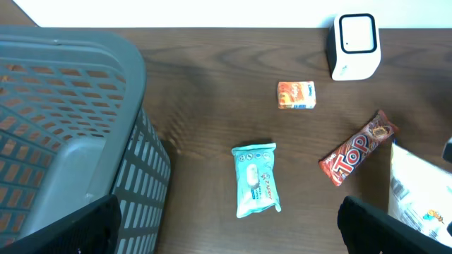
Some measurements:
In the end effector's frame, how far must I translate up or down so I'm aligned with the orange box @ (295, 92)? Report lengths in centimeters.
7.1 centimeters down
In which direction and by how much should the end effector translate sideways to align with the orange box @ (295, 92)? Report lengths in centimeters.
14.1 centimeters to the right
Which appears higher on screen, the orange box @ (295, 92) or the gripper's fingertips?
the orange box @ (295, 92)
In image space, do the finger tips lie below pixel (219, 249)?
no
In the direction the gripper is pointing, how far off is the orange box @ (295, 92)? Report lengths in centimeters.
around 39.0 centimeters
